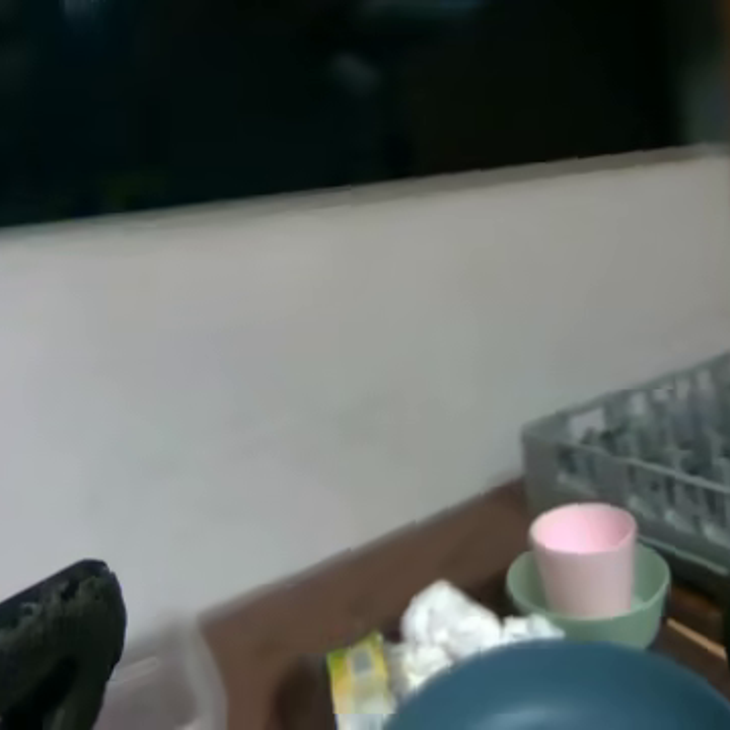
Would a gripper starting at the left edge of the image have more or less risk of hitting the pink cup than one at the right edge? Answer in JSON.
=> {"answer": "less"}
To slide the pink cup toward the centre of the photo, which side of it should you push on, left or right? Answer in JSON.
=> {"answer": "right"}
